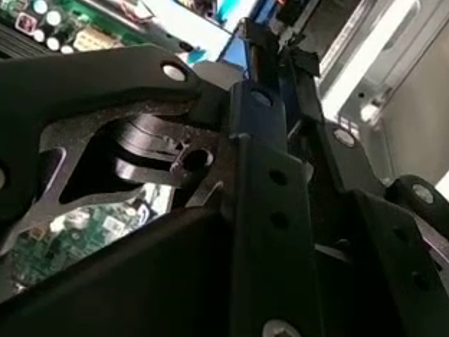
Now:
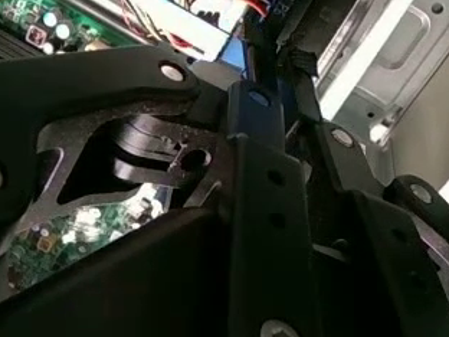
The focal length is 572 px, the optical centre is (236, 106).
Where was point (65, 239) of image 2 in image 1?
[56, 226]
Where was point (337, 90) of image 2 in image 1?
[346, 78]
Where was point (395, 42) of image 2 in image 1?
hidden
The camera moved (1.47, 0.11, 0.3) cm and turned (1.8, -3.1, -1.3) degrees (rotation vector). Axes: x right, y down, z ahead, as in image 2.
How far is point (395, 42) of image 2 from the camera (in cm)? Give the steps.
In image 1: hidden, so can't triangulate
Depth ≈ 31.7 cm
